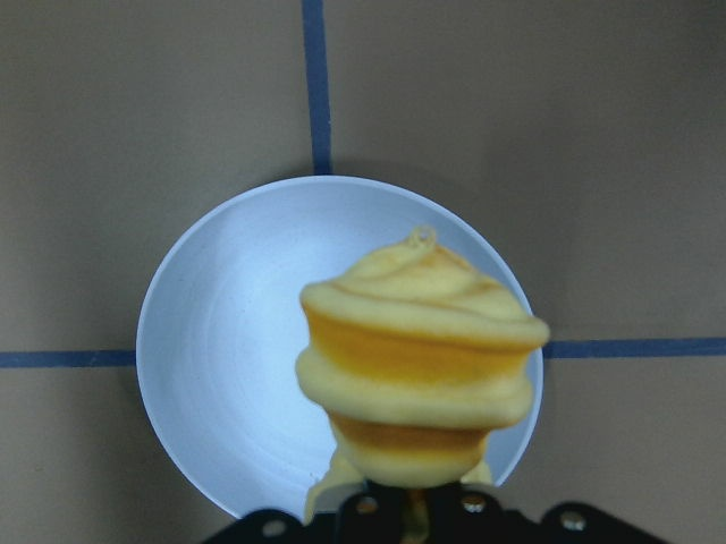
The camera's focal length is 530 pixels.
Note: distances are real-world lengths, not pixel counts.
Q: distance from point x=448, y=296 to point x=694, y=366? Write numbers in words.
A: two hundred five millimetres
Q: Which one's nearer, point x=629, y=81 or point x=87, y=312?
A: point x=629, y=81
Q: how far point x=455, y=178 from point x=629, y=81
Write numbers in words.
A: eighty-eight millimetres
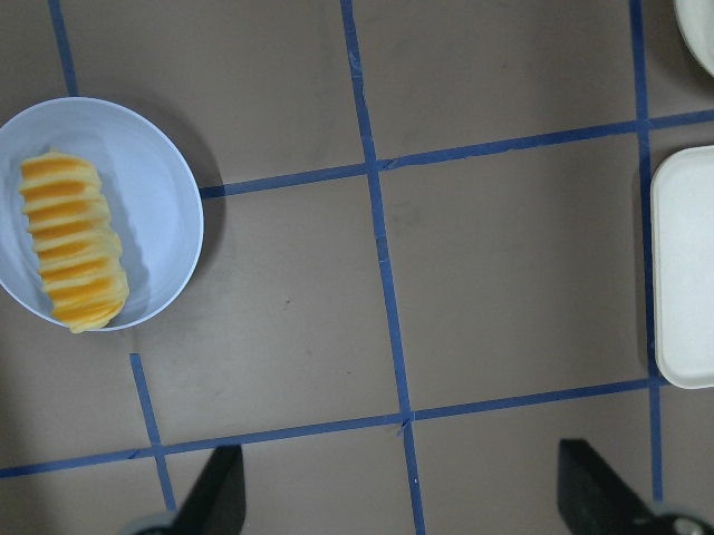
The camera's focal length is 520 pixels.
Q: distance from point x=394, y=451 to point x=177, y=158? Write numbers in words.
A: three hundred thirty-nine millimetres
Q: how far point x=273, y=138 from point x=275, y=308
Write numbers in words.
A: one hundred fifty-four millimetres
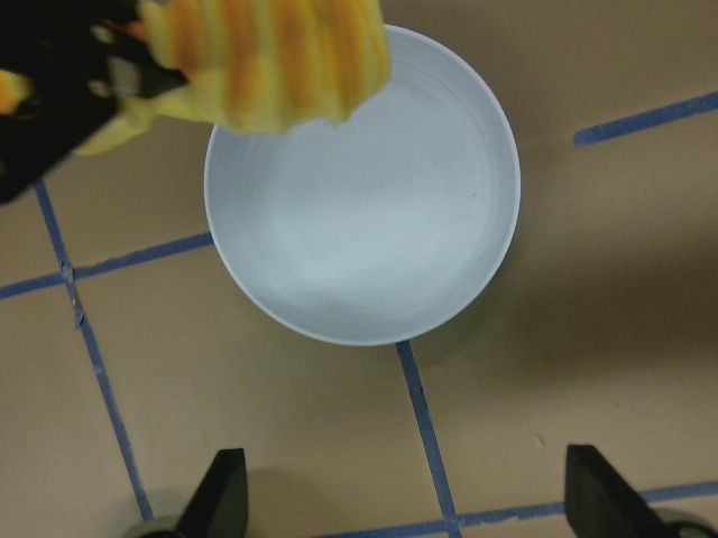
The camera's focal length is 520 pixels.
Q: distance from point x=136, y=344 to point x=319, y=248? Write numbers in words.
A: one hundred sixty-five millimetres
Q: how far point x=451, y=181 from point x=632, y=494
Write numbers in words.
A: two hundred forty-one millimetres
